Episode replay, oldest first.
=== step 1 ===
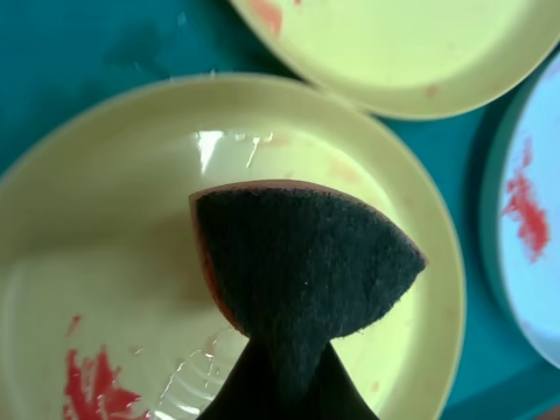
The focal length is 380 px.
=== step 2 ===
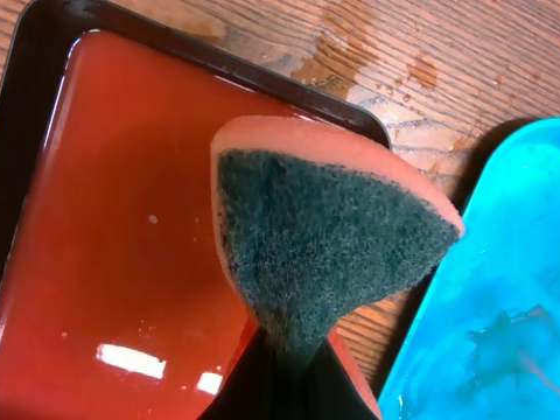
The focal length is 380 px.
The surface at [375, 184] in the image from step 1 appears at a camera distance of 159 mm.
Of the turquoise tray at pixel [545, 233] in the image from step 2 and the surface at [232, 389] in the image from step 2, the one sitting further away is the turquoise tray at pixel [545, 233] in the image from step 2.
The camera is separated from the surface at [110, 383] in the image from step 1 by 140 mm.
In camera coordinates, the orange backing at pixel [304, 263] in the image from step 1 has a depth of 71 mm.
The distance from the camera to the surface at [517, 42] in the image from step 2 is 231 mm.
